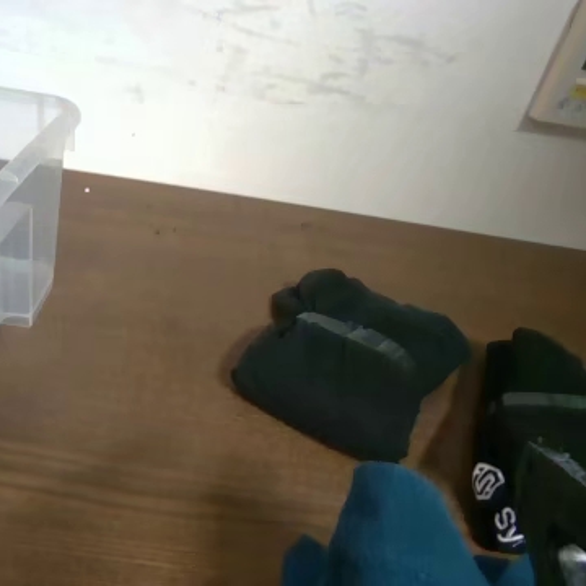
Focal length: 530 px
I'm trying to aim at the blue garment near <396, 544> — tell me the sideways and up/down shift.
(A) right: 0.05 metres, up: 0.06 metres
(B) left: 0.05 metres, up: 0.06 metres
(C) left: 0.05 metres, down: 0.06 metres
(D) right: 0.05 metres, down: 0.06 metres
D

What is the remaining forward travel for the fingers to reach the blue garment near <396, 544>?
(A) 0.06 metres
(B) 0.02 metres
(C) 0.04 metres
C

